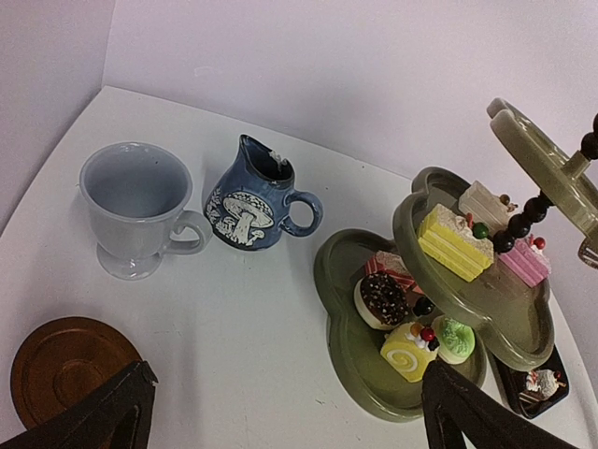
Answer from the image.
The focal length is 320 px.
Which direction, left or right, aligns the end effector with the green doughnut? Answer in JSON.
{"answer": "right"}
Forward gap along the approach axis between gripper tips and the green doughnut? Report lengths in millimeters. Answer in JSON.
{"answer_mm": 181}
